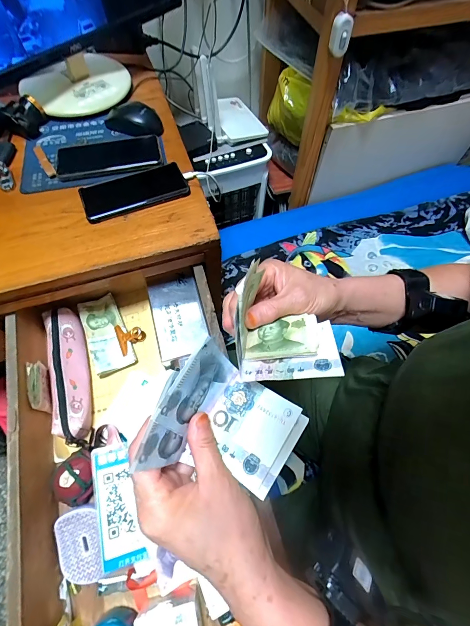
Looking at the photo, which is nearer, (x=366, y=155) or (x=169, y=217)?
(x=169, y=217)

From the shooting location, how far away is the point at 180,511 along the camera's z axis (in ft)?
0.704

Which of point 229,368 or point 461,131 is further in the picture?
point 461,131

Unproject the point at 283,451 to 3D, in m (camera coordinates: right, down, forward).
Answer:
(0.038, 0.108, 0.245)

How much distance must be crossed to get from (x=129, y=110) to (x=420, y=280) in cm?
54.0

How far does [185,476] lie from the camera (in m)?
0.272

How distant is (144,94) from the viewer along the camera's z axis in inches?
24.61

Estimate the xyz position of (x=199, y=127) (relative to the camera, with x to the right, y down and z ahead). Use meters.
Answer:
(-0.094, -0.489, 0.824)

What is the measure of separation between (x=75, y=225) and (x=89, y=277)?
0.086 meters

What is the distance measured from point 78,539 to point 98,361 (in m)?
0.238

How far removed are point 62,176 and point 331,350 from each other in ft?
1.642

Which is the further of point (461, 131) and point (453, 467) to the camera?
point (461, 131)

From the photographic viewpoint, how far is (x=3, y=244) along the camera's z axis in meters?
0.451

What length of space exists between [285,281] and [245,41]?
774 mm

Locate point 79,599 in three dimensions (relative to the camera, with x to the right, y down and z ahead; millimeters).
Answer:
(-204, 376, 412)

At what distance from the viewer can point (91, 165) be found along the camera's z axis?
504mm

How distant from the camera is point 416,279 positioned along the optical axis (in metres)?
0.369

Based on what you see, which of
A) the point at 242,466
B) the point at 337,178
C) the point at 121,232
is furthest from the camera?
the point at 337,178

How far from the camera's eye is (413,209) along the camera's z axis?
2.816 ft

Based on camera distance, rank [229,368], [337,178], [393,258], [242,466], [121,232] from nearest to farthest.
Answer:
[242,466] → [229,368] → [121,232] → [393,258] → [337,178]

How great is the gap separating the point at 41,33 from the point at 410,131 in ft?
2.720

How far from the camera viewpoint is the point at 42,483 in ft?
1.383

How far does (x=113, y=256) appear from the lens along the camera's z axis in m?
0.437
